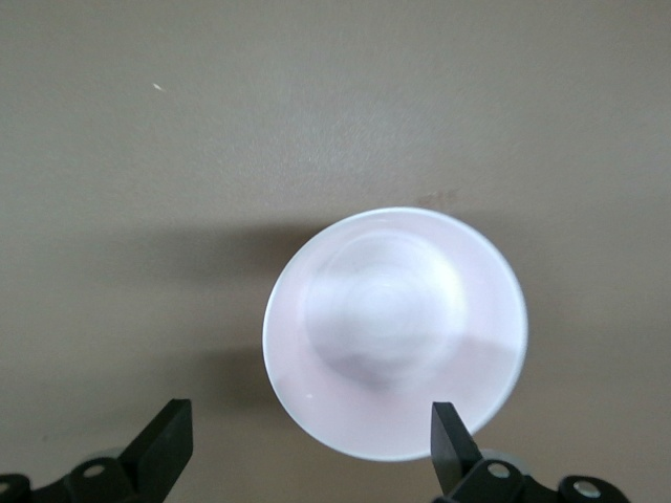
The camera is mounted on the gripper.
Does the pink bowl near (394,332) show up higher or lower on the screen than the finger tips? higher
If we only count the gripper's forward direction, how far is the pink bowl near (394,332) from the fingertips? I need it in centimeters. approximately 5.0 cm
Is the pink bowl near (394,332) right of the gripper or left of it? right
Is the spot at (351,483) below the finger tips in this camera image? yes
